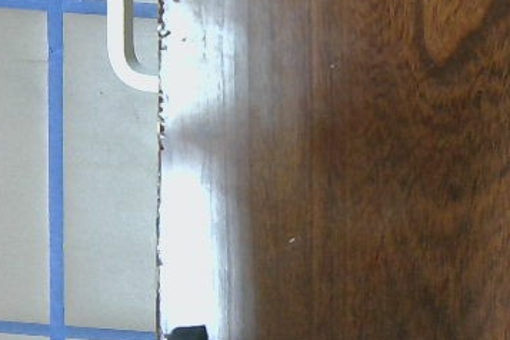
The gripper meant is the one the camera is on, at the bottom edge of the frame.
The white handle at pixel (133,75): lateral and vertical shift needed to align the TCP? 11.1 cm left and 5.2 cm up
Estimate how much forward motion is left before the fingertips come level with the white handle at pixel (133,75). approx. 13.8 cm
